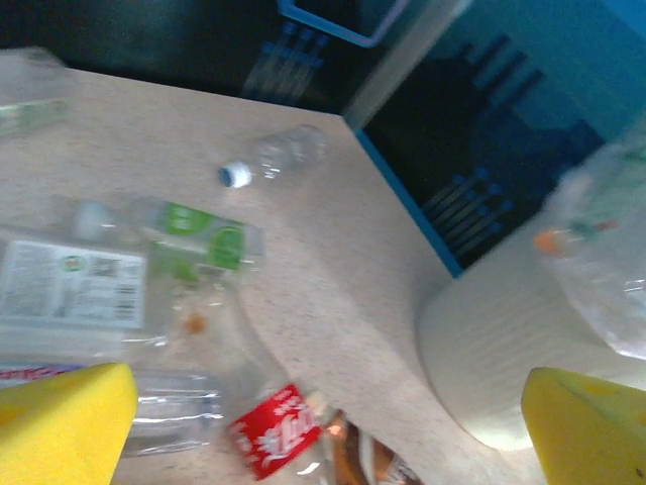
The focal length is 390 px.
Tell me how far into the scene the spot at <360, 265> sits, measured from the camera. ~55.6 cm.
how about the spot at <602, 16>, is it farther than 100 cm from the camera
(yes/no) No.
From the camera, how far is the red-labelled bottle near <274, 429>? ~28.3 cm.
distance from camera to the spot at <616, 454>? ~6.5 cm.
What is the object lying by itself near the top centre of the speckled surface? A clear plastic bottle
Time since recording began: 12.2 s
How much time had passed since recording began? 12.2 seconds had passed since recording began.
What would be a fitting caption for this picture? A gripper with yellow fingers hovers over a speckled surface scattered with plastic bottles.
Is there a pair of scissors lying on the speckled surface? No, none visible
